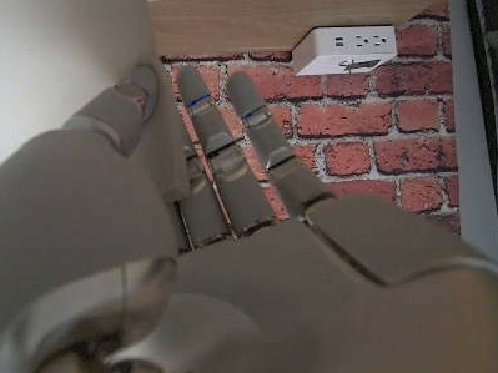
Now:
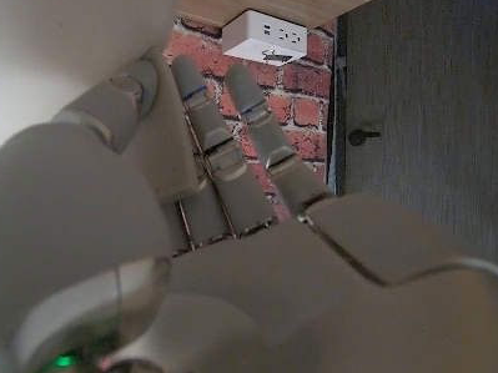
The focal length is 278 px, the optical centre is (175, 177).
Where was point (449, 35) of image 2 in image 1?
out of view
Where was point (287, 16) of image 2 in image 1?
[365, 22]
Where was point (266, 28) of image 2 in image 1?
[338, 40]
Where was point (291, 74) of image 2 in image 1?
[387, 76]
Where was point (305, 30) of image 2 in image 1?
[391, 28]
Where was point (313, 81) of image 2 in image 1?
[423, 78]
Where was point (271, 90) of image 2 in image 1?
[362, 99]
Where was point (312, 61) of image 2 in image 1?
[418, 56]
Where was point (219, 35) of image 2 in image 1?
[289, 58]
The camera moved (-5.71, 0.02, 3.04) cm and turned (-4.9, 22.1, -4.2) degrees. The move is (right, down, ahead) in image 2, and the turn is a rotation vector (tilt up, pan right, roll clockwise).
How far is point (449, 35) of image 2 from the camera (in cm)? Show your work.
Same point in image 1: out of view, so can't triangulate
Estimated depth ≈ 116.1 cm
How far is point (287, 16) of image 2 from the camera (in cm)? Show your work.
Same point in image 1: (365, 22)
Lens distortion: small, but non-square pixels can throw off triangulation
Estimated depth ≈ 46.8 cm
